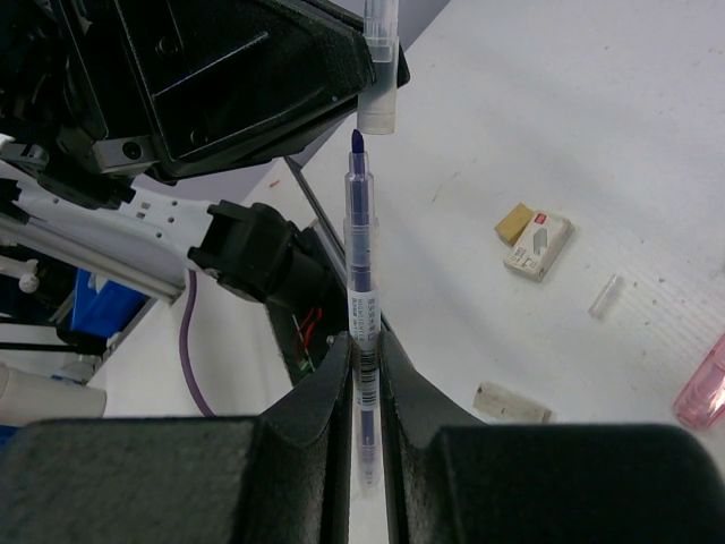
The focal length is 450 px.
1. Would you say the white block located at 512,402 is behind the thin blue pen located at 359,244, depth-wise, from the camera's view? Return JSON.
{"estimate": true}
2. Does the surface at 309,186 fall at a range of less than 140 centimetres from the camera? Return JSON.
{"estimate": true}
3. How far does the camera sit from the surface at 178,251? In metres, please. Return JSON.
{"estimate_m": 0.411}
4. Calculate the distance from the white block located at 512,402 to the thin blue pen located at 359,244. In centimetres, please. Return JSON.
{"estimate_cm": 24.3}
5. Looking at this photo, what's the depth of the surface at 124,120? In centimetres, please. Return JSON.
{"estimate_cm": 14.8}
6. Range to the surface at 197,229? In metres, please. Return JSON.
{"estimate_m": 0.411}
